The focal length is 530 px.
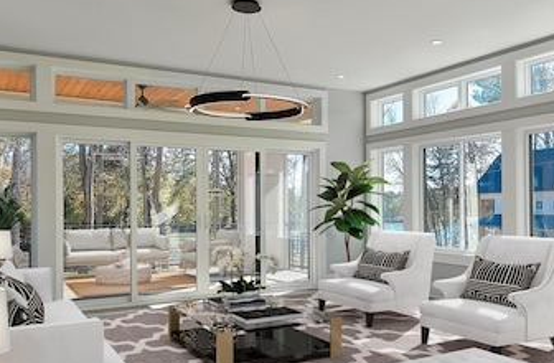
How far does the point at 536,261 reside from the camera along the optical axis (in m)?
4.61

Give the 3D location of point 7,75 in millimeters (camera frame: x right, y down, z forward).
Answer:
(-3246, -1269, 6697)

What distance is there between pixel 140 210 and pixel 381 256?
3.24m

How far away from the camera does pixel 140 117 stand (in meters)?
7.18

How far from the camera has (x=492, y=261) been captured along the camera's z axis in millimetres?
4964

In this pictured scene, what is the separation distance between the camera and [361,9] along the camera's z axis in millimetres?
5177

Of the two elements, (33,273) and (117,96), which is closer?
(33,273)

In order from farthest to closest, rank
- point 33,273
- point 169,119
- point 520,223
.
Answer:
1. point 169,119
2. point 520,223
3. point 33,273

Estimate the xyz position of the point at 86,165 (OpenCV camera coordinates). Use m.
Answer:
(-2.40, -0.18, 6.90)

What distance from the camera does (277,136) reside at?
26.6 ft

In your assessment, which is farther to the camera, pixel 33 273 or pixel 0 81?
pixel 0 81

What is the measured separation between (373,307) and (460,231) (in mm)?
2435

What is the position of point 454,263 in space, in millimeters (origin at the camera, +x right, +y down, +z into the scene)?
(2413, 1114, 7053)

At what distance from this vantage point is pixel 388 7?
5130mm

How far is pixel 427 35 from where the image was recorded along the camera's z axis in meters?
5.94

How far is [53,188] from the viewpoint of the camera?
663 cm

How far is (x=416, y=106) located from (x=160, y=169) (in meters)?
3.80

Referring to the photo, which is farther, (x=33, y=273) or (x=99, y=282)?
(x=99, y=282)

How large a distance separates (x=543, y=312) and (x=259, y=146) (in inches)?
185

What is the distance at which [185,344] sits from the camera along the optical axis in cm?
477

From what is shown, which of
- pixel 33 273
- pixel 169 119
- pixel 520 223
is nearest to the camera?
pixel 33 273

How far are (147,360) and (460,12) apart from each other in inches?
171

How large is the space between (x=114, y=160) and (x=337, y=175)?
11.1 ft
